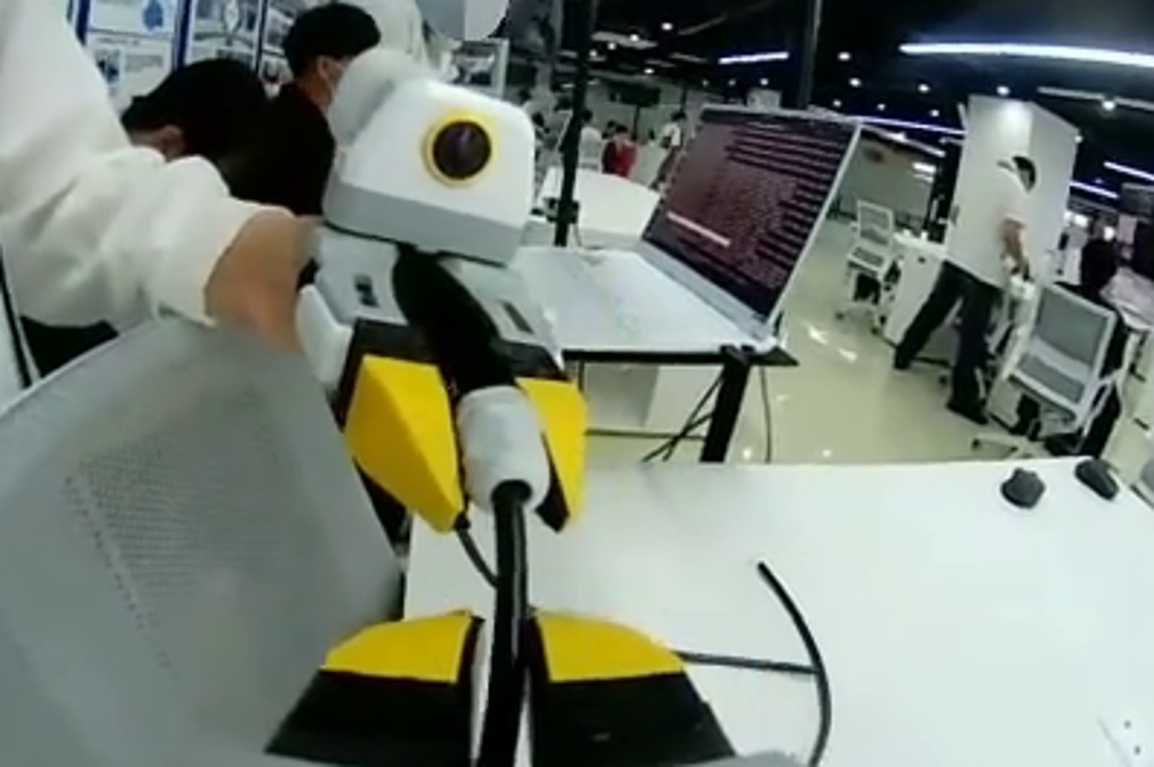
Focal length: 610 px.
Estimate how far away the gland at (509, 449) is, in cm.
15.1
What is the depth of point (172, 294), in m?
0.266
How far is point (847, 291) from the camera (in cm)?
444.2
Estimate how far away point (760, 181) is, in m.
0.627
